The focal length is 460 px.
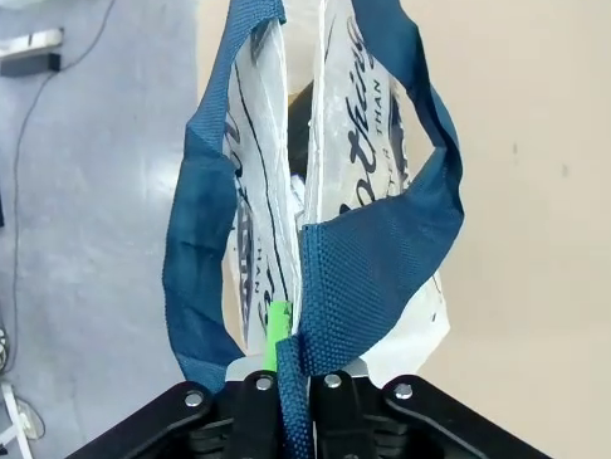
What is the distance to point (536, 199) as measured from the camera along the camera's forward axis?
1.354 ft

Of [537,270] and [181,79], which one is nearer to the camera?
[537,270]

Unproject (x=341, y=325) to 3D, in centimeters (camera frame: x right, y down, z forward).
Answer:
(1.0, 2.7, 12.5)

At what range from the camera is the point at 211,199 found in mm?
155

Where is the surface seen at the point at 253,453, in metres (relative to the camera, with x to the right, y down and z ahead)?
(-0.011, 0.047, 0.088)

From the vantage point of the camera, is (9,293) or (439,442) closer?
(439,442)

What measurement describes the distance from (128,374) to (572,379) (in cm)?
153.0

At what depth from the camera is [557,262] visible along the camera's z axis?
420mm

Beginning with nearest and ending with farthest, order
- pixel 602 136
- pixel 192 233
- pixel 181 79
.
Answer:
pixel 192 233 < pixel 602 136 < pixel 181 79

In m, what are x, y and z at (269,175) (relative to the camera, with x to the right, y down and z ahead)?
(-0.011, -0.017, 0.139)

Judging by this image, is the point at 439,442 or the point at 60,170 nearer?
the point at 439,442

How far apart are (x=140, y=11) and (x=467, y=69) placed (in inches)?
50.28

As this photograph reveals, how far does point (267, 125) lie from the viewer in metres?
0.138

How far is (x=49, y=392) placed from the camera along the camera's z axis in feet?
5.510

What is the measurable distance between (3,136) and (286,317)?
1.842 meters

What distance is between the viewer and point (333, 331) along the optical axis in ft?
0.406

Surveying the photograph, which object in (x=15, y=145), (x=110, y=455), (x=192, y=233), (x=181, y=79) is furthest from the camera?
(x=15, y=145)

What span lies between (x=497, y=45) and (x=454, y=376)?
1.131ft

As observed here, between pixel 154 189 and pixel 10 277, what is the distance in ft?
2.684

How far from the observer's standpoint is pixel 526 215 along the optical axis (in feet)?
1.370

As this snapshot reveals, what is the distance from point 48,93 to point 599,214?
1.673m

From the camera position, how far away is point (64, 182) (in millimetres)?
1470

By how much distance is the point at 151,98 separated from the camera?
4.464 ft
